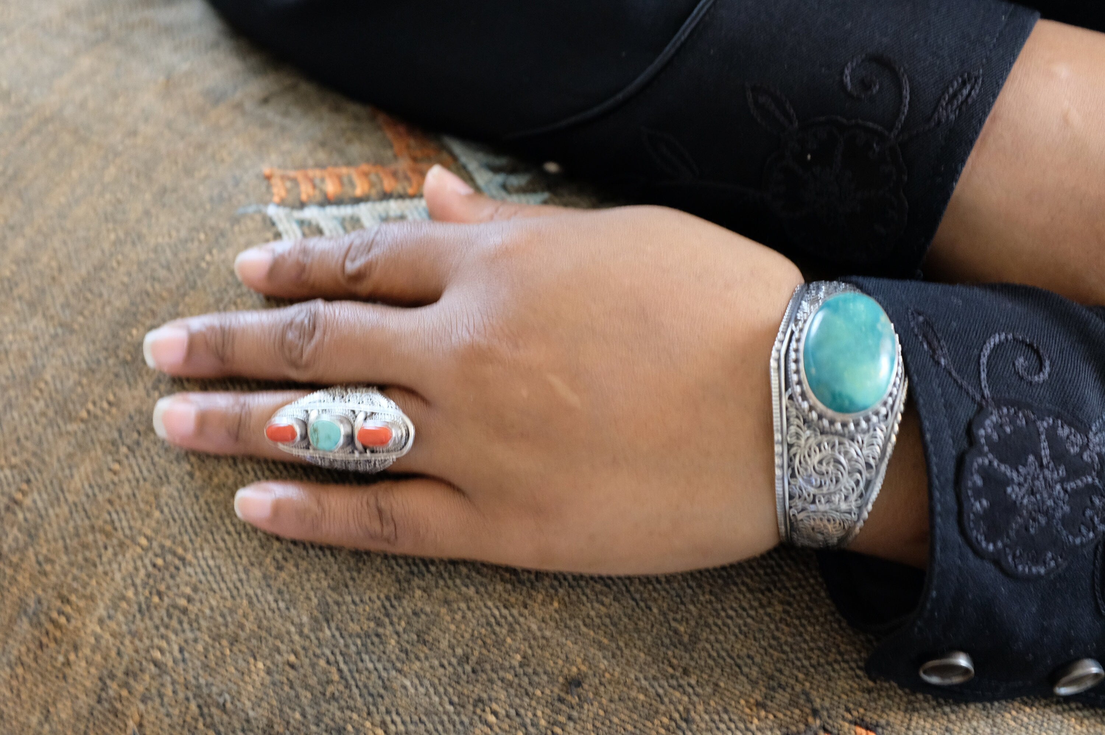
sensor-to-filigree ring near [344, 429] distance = 24.7 cm.
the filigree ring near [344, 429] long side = 3.9 cm.
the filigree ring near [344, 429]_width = 2.2 cm.
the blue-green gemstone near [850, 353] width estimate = 2.2 cm.
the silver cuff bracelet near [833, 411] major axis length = 6.3 cm.
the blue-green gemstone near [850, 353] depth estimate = 22.0 cm.
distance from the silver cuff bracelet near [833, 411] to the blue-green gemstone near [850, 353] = 1.4 cm.
